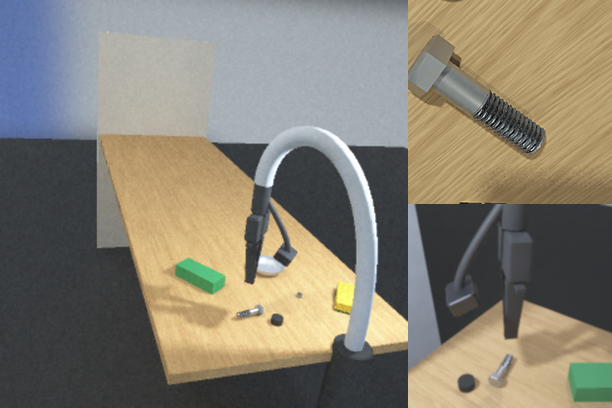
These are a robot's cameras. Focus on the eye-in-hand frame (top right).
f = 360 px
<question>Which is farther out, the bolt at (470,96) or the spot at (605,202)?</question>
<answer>The spot at (605,202) is deeper.</answer>
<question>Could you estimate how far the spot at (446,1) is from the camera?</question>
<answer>Around 17.0 cm.</answer>
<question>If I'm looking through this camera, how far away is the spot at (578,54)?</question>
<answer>About 18.8 cm from the camera.</answer>
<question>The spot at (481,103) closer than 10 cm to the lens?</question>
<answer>no</answer>
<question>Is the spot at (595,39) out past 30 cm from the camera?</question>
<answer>no</answer>
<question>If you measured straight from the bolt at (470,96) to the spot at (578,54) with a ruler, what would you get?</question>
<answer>About 5.9 cm apart.</answer>
